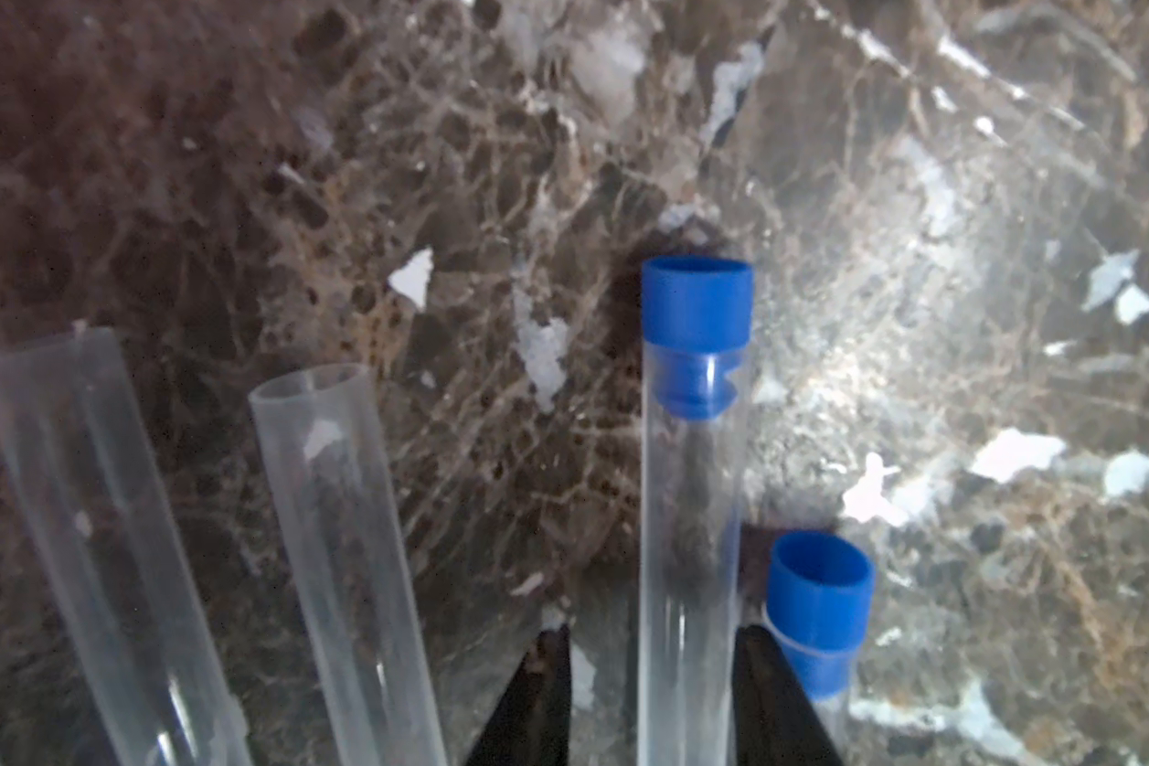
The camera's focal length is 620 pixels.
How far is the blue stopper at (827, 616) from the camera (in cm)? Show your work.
Physical size ≈ 1.5 cm
Opposite edges: (766, 608), (867, 622)
Size in pixels = √((867 - 766)² + (622 - 608)²) = 102 px
Distance from the camera = focal length × physical size / size in pixels = 620 × 1.5 / 102 = 9.1 cm
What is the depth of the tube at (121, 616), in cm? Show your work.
Physical size ≈ 2.2 cm
Opposite edges: (70, 634), (196, 592)
Size in pixels = √((196 - 70)² + (634 - 592)²) = 133 px
Distance from the camera = focal length × physical size / size in pixels = 620 × 2.2 / 133 = 10.3 cm
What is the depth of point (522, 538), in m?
0.101
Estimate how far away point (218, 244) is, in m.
0.090
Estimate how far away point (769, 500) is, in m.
0.101
